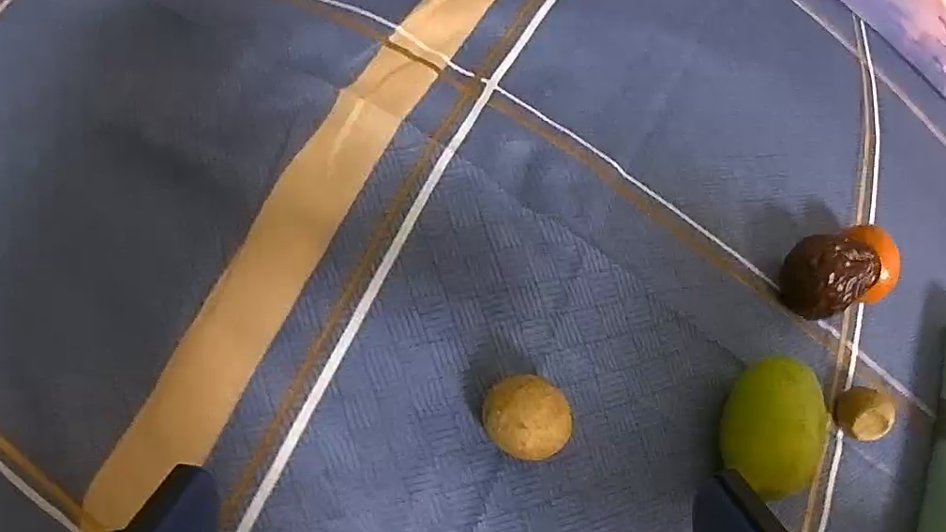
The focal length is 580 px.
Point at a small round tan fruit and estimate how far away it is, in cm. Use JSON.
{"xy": [528, 416], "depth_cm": 15.7}
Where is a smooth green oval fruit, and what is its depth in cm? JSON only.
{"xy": [772, 425], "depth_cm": 16.1}
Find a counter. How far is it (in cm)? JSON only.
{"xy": [162, 167], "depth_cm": 17.8}
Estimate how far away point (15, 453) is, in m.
0.138
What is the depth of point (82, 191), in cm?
16.9
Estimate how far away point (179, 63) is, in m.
0.191
